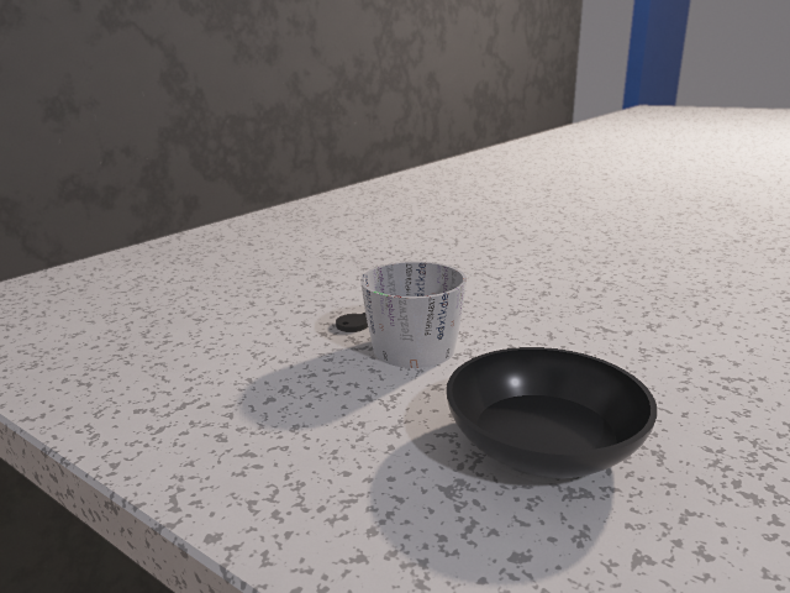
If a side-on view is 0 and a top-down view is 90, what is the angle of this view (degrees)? 22 degrees
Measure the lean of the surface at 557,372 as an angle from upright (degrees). 31 degrees
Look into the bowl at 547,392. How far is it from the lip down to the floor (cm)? 1.8 cm
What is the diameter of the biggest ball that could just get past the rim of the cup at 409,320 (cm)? 5.2 cm
